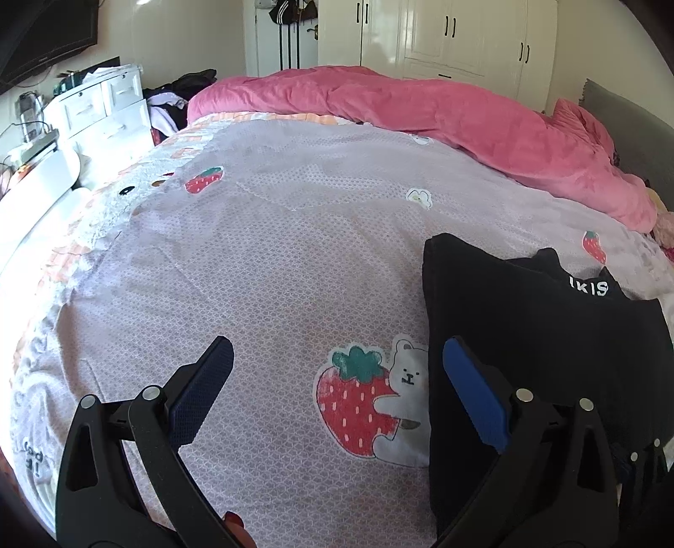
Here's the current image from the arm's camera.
**Question:** Estimate how far from the lens the spot at pixel 479,108 is. Answer in a sentence.
**Answer:** I'd estimate 37.9 centimeters.

**Question:** In three-dimensional space, how far apart are the lilac strawberry-print bedsheet at 274,261 and the crumpled pink duvet at 422,110? Tell me briefly.
**Answer:** Straight line: 45.3 centimeters.

**Question:** Please tell me the depth of the black garment at 527,328 as seen from the camera. Answer in a sentence.
**Answer:** It's about 14.3 centimeters away.

**Question:** distance the black garment at 527,328 and the spot at pixel 479,108
Tell me briefly.
**Answer:** Estimated: 45.1 centimeters.

**Question:** What's the camera's distance to the spot at pixel 355,302? Tell me briefly.
**Answer:** Roughly 18.8 centimeters.

**Question:** how much behind the lilac strawberry-print bedsheet at 274,261 is the crumpled pink duvet at 422,110
Tell me briefly.
**Answer:** Roughly 22.9 centimeters farther from the camera.

